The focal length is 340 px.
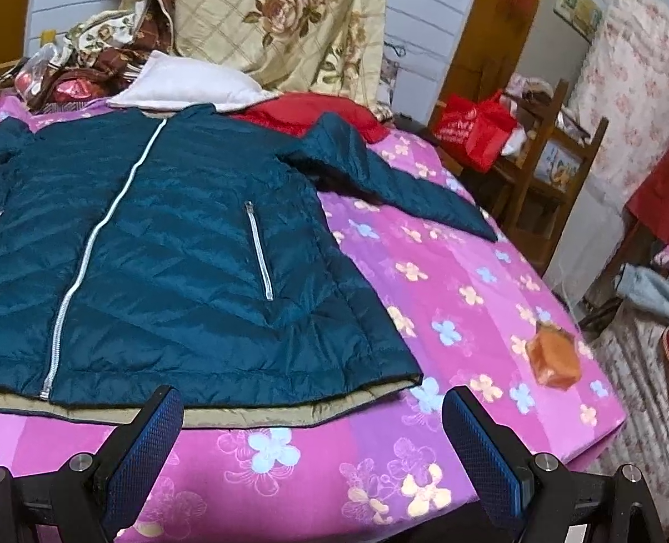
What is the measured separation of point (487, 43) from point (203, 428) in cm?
190.8

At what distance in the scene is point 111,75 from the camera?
0.793 meters

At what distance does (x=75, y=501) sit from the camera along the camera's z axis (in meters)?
0.044

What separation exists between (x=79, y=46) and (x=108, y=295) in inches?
44.17

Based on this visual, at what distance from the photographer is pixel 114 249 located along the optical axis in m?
0.288

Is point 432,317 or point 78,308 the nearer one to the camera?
point 78,308

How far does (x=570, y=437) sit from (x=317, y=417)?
32.5cm

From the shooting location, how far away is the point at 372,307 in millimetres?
309

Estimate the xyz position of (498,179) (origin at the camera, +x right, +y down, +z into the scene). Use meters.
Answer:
(0.678, -0.386, 1.268)

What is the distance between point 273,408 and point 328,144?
442 mm

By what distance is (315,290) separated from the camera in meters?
0.328

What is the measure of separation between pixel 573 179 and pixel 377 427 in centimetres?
152.3

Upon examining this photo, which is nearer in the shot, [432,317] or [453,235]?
[432,317]

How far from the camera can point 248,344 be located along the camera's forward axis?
0.853 feet

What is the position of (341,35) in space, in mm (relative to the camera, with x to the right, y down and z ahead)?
(43, -873, 1049)

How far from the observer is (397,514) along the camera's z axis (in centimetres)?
21.3

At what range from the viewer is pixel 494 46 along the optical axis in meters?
1.342

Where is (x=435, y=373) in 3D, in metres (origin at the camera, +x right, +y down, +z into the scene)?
(0.106, 0.104, 0.334)

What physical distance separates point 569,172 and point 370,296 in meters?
1.423

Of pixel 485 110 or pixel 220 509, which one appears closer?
pixel 220 509

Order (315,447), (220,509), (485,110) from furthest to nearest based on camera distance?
1. (485,110)
2. (315,447)
3. (220,509)

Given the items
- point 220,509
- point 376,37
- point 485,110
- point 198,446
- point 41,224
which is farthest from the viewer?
point 485,110

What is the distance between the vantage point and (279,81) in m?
1.183
